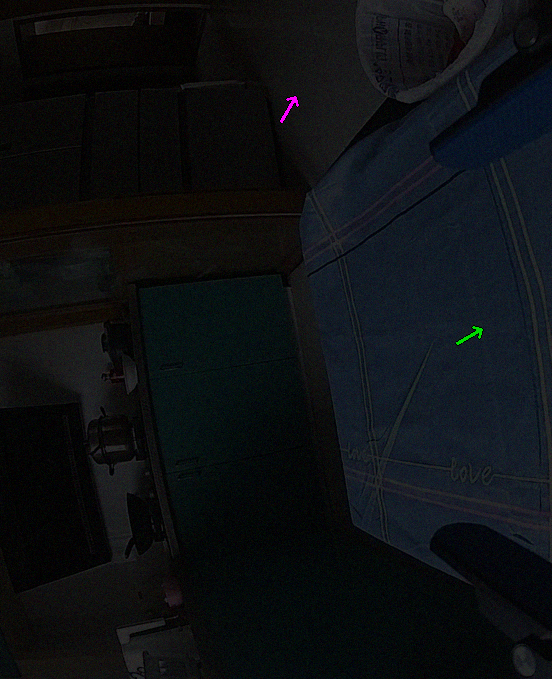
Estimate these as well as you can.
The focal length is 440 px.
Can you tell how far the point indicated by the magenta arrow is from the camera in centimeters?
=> The point indicated by the magenta arrow lies at roughly 184cm from the camera.
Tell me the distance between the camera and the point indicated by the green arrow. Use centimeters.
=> The point indicated by the green arrow has a depth from the camera of 37cm.
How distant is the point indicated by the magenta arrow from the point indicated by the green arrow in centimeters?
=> The vector from the point indicated by the green arrow to the point indicated by the magenta arrow has a length of 187cm.
